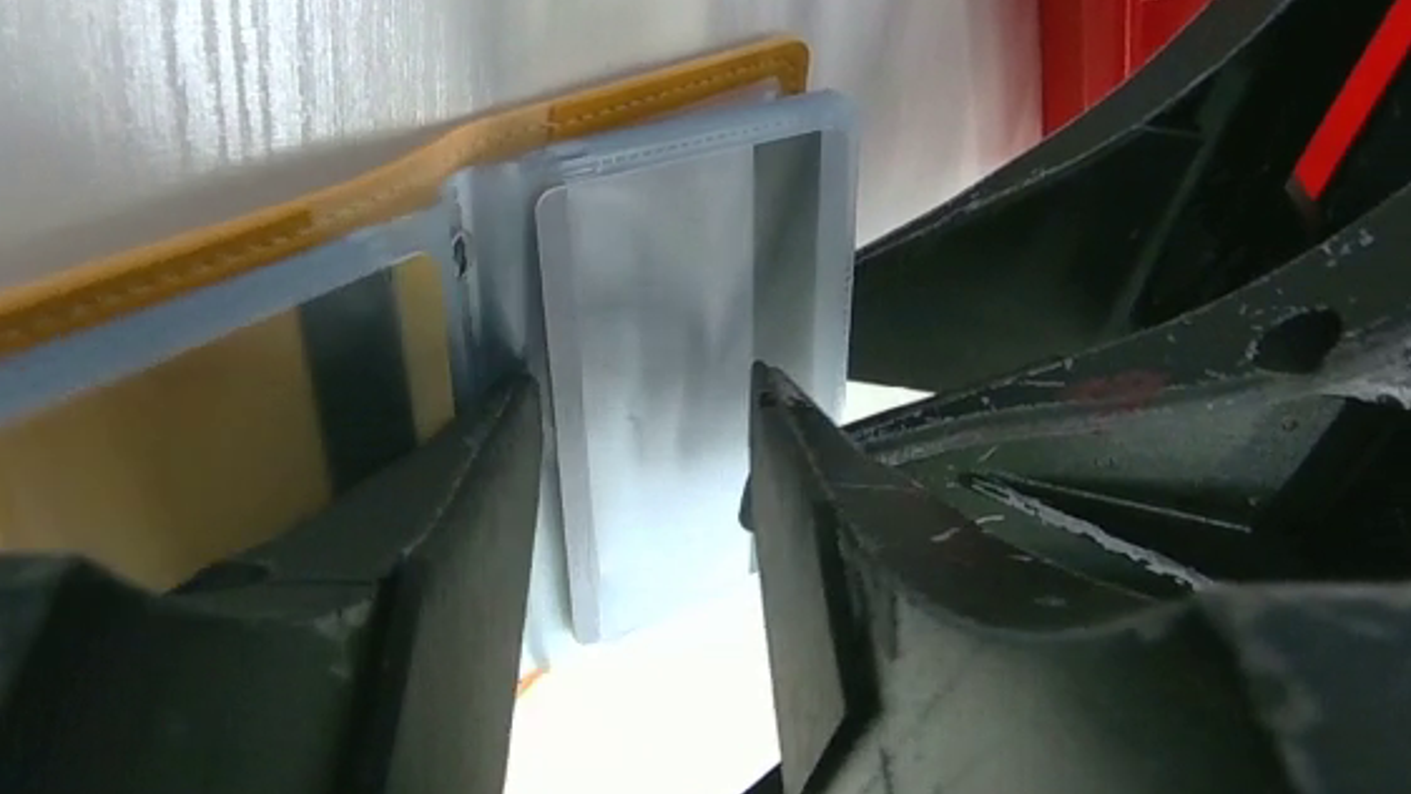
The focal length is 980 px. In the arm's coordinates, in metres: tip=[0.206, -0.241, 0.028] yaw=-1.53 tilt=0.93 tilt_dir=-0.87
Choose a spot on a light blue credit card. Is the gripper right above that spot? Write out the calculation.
Light blue credit card: pixel (686, 317)
Where the gripper would land: (613, 381)
Offset right in the image ≈ 0.016 m
Offset up in the image ≈ 0.006 m
Image right, in the arm's axes = (cos(yaw), sin(yaw)) = (cos(-1.53), sin(-1.53)) = (0.041, -0.999)
Image up, in the arm's axes = (-sin(yaw), cos(yaw)) = (0.999, 0.041)
Move = offset right × image right + offset up × image up = 0.016 × (0.041, -0.999) + 0.006 × (0.999, 0.041) = (0.007, -0.016) m
Goal = tip + move = (0.206, -0.241) + (0.007, -0.016) = (0.213, -0.257) m
Distance to move = √(0.007² + (-0.016)²) = 0.017 m
Lined up (within 0.02 m)? 0.017 < 0.02, so yes
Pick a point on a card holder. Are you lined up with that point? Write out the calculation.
Card holder: pixel (197, 280)
Where the gripper would land: (613, 381)
Offset right in the image ≈ -0.056 m
Offset up in the image ≈ 0.030 m
Image right, in the arm's axes = (cos(yaw), sin(yaw)) = (cos(-1.53), sin(-1.53)) = (0.041, -0.999)
Image up, in the arm's axes = (-sin(yaw), cos(yaw)) = (0.999, 0.041)
Move = offset right × image right + offset up × image up = -0.056 × (0.041, -0.999) + 0.030 × (0.999, 0.041) = (0.028, 0.057) m
Goal = tip + move = (0.206, -0.241) + (0.028, 0.057) = (0.234, -0.184) m
Distance to move = √(0.028² + 0.057²) = 0.064 m
Lined up (within 0.02 m)? 0.064 ≥ 0.02, so no
